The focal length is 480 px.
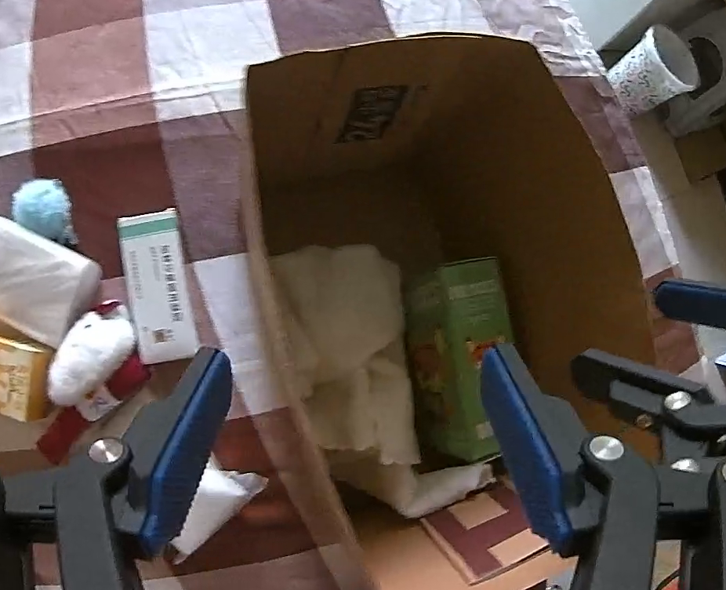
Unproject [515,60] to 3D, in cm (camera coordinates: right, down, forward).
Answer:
(7.7, -11.4, 21.1)

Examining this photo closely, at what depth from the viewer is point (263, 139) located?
23.4 cm

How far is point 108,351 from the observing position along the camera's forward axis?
0.246 metres

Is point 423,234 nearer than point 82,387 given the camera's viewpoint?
No

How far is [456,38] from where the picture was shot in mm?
192

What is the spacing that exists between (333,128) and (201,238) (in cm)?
12.8

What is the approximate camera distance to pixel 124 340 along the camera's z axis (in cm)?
25.6

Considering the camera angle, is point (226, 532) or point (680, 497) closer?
point (680, 497)

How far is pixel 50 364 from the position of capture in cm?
25.2

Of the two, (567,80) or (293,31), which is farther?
(567,80)

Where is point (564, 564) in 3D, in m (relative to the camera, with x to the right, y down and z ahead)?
(0.084, 0.116, 0.169)

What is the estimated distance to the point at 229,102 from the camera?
0.327 meters

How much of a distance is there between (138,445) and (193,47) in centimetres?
34.1

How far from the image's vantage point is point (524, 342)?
0.278m

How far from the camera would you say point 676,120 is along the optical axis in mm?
1391

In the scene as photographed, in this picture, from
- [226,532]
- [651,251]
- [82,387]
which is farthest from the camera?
[651,251]

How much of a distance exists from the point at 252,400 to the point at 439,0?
38.0cm

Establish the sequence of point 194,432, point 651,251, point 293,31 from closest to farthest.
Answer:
point 194,432 → point 293,31 → point 651,251

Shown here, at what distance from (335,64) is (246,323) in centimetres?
18.4

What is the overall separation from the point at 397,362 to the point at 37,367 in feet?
0.718

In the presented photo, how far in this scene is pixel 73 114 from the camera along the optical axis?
0.295 meters

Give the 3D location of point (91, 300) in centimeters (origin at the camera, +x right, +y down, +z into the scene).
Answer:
(-17.6, 0.8, 27.9)

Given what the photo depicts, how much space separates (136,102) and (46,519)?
0.325 metres
